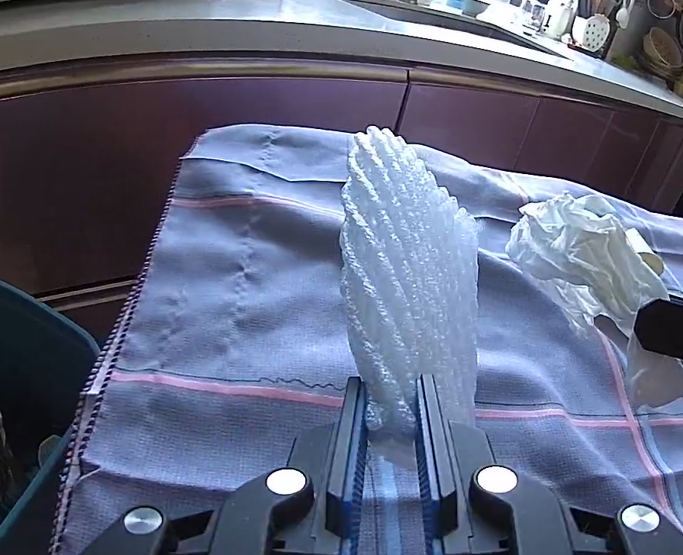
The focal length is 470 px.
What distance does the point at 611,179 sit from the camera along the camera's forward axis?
3.993 feet

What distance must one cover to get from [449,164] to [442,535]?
39.7 centimetres

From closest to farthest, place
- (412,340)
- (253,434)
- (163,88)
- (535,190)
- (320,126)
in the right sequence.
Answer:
(412,340)
(253,434)
(535,190)
(163,88)
(320,126)

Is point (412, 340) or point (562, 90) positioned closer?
point (412, 340)

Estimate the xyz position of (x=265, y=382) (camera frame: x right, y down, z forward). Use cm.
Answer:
(-3.5, 4.9, 21.3)

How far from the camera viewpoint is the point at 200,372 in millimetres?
211

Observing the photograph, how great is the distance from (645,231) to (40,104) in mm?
696

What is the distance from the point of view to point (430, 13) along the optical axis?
1105 mm

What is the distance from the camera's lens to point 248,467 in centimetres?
18.3

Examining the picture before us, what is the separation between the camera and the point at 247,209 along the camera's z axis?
12.15 inches

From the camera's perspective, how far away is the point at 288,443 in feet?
0.65

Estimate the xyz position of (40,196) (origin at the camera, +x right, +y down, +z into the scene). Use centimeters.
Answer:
(-38.5, -9.9, 50.0)

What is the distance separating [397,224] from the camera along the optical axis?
0.14 meters

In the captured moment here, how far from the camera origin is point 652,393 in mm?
142

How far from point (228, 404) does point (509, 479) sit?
0.15 metres

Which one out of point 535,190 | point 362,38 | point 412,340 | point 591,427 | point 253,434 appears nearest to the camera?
point 412,340

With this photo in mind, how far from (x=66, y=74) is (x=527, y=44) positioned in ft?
3.92

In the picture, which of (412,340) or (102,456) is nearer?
(412,340)

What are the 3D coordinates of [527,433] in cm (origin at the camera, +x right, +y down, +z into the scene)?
(9.5, 8.2, 21.9)

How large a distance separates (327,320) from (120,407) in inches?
4.75

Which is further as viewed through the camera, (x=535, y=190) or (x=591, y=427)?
(x=535, y=190)

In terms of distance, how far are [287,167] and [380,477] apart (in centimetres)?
25.9

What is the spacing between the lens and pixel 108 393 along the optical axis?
192 mm
